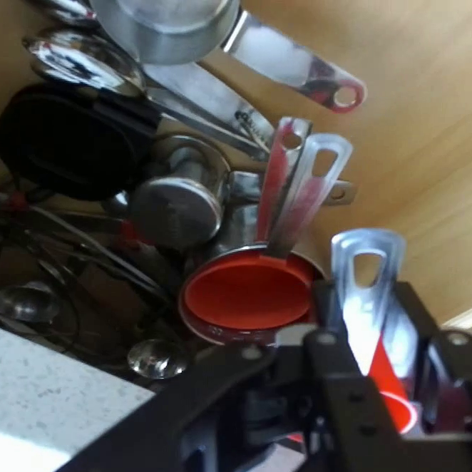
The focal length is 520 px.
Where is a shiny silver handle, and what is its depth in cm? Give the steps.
Position in the image: (257, 45)
Opposite edges: (233, 30), (357, 105)
Size in pixels = sqrt((357 - 233)^2 + (105 - 30)^2) = 145 px
Actual size: about 6.0 cm
Depth = focal length * actual size / size in pixels = 520 * 6.0 / 145 = 21.5 cm
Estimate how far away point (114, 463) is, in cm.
8.7
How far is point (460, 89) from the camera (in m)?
0.247
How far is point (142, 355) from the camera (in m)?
0.381
